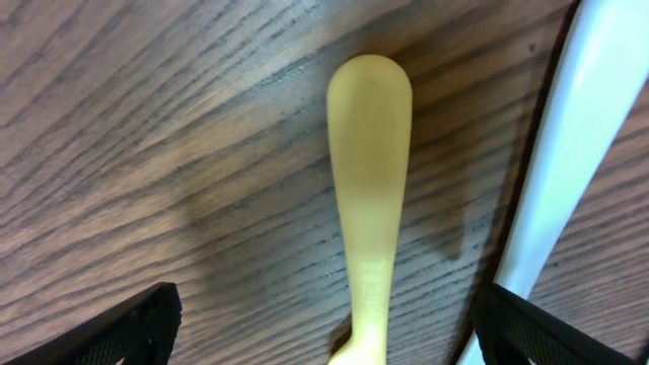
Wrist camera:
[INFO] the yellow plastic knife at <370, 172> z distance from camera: 9 centimetres
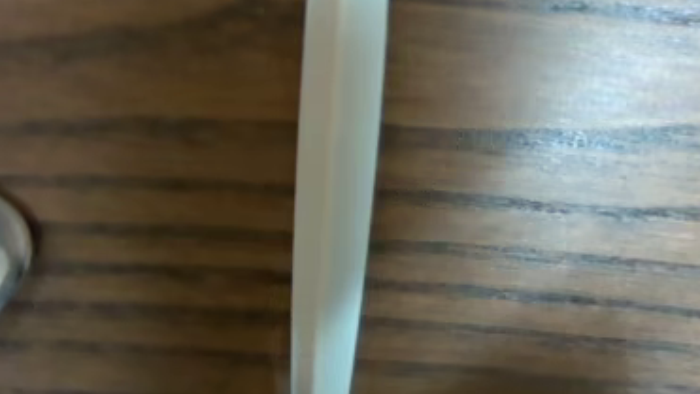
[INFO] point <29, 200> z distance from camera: 10 centimetres
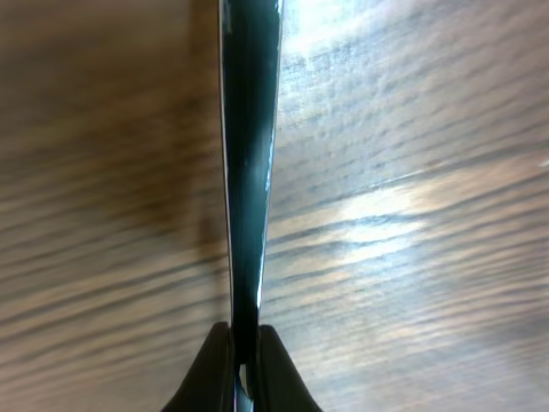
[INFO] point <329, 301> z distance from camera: 12 centimetres
